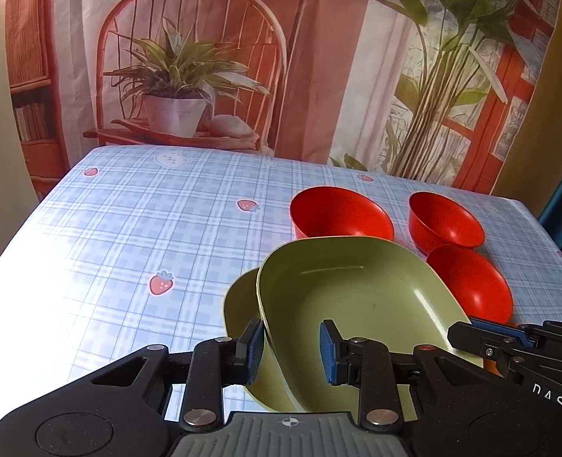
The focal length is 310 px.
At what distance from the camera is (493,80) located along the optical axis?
457 millimetres

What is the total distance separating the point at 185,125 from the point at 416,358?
622mm

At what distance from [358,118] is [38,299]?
60.1cm

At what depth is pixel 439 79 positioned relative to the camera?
485mm

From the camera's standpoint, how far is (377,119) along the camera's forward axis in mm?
567

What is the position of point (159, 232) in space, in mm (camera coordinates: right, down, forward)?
(-144, 3, 347)

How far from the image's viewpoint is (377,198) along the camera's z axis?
47.1 cm

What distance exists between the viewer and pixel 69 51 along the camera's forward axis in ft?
1.605

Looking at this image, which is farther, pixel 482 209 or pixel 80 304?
pixel 482 209

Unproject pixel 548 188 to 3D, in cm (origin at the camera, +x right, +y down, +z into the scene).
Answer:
(73.3, -12.7, 60.4)

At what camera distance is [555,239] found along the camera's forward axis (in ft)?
1.908

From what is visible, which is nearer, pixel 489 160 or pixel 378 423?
pixel 378 423

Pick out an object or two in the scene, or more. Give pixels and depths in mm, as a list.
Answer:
- table (123, 238): 331 mm
- green plate (359, 300): 202 mm
- printed backdrop (297, 64): 513 mm

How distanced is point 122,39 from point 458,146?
732mm

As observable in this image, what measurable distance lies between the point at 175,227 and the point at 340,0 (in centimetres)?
46.2

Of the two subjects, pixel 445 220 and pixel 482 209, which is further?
pixel 482 209

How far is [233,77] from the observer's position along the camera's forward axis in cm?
53.5

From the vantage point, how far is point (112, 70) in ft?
1.727
